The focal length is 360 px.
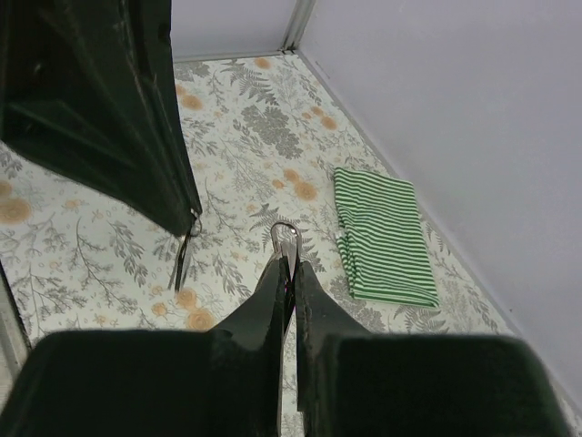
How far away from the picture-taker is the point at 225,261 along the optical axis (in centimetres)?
54.6

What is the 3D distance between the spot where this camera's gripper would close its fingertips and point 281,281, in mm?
32

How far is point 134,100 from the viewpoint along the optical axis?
126mm

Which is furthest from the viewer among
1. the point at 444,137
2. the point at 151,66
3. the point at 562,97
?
the point at 444,137

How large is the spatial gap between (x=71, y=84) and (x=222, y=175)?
19.76 inches

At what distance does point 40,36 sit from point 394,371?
5.60 inches

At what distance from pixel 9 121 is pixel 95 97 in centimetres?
3.5

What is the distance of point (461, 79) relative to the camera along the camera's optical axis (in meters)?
0.647

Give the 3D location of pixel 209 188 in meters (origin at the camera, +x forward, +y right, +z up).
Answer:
(0.603, -0.143, 0.057)

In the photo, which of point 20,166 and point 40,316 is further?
point 20,166

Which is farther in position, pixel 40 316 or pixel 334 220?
pixel 334 220

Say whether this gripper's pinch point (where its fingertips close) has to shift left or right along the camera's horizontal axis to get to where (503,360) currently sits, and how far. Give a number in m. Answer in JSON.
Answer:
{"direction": "right", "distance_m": 0.020}

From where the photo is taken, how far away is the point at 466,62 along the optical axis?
0.629m

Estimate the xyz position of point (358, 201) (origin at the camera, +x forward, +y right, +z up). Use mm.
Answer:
(698, 126, 41)

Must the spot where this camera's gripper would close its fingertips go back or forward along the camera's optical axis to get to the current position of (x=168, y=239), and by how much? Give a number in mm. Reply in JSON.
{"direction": "forward", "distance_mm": 381}

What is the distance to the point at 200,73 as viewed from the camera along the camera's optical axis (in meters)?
0.741

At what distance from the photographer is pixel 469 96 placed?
2.116ft

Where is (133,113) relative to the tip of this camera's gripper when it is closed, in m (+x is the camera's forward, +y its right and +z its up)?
(-0.022, -0.057, 0.058)

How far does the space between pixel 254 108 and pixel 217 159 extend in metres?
0.171

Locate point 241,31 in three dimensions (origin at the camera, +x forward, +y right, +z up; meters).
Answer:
(0.841, -0.125, 0.455)

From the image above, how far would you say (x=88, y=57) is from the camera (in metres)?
0.108

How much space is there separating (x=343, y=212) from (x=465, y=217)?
10.55 inches

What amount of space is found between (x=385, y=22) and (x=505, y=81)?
27.5 centimetres

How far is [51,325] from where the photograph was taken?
1.384 feet

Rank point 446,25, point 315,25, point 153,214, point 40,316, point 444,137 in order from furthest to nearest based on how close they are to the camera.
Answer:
point 315,25 → point 444,137 → point 446,25 → point 40,316 → point 153,214

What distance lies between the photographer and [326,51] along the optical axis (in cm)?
87.2

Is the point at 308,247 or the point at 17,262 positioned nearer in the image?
the point at 17,262
